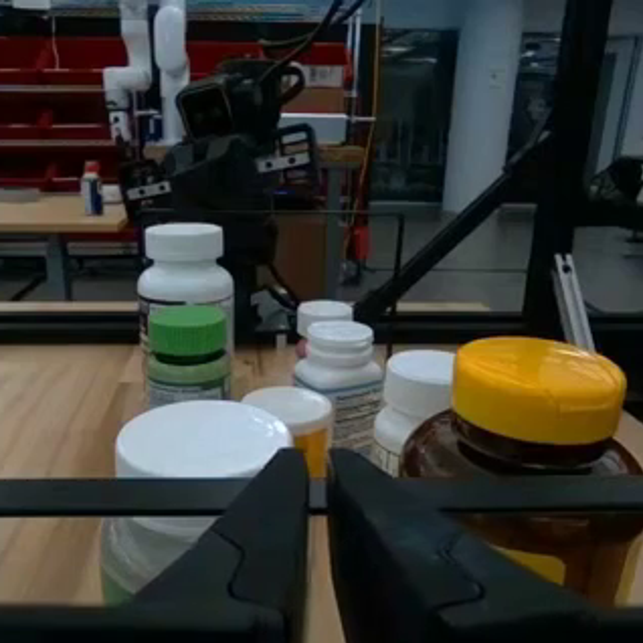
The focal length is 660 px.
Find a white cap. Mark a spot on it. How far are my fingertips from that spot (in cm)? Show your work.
Where the fingertips would meet: pixel (327, 485), depth ≈ 11.0 cm
White cap: pixel (185, 241), depth ≈ 42.1 cm
Ahead = object depth − fingertip depth = 42.1 − 11.0 = 31.1 cm
Right of the fingertips ≈ -6.3 cm
Down from the fingertips ≈ -10.2 cm
Straight-line distance = √(ahead² + right² + down²) = √(31.1² + (-6.3)² + (-10.2)²) = 33.3 cm
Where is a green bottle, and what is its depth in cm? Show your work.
Location: (189, 364)
Edges: (150, 356), (227, 356)
Size in pixels = 227 − 150 = 77 px
True size ≈ 4.2 cm
Distance from the camera = focal length × true size / size in pixels = 660 × 4.2 / 77 = 36.0 cm
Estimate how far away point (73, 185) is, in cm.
350.9
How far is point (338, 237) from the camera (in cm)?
268.6
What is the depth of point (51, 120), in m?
3.546
